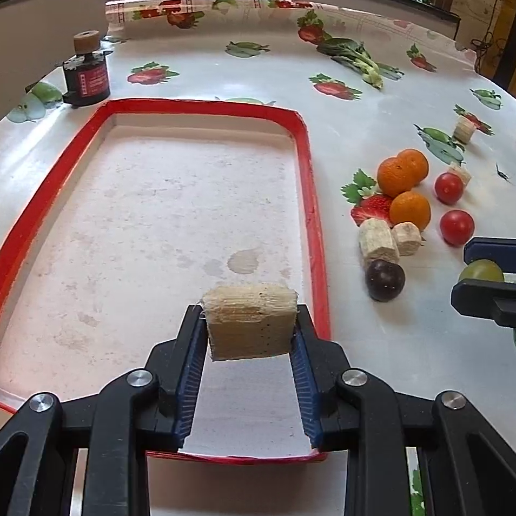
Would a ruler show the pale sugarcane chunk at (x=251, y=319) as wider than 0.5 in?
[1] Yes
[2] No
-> [1] Yes
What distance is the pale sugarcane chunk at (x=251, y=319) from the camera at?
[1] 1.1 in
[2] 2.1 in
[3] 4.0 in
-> [3] 4.0 in
